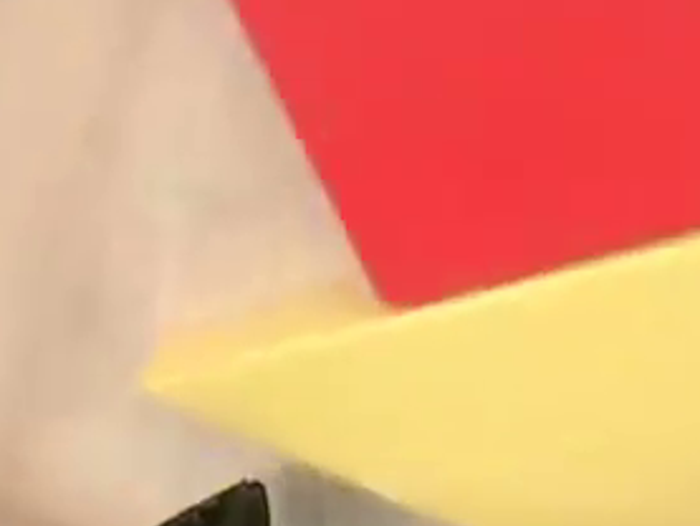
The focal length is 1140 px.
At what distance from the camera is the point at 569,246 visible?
102 mm

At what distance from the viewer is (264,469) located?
5.20 inches

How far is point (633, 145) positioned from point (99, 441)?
73mm

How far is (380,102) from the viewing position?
0.322ft

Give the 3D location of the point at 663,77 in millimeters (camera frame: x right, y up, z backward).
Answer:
(25, 15, -93)

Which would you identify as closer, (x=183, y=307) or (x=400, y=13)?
(x=400, y=13)

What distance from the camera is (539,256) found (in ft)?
0.34

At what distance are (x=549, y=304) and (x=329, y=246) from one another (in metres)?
0.02

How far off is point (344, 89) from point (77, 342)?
4.9 cm

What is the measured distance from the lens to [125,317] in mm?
125

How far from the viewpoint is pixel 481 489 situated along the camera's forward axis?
0.12m

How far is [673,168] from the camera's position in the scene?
9.7cm

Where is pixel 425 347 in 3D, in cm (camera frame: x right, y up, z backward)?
(0.7, -0.8, -11.0)

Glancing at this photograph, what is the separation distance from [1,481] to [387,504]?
0.163 feet

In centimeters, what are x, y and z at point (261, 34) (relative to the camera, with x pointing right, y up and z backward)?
(-0.7, 1.9, -9.7)

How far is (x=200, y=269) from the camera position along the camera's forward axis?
120 mm

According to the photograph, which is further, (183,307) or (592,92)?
(183,307)

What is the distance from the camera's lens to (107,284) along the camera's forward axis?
0.404ft
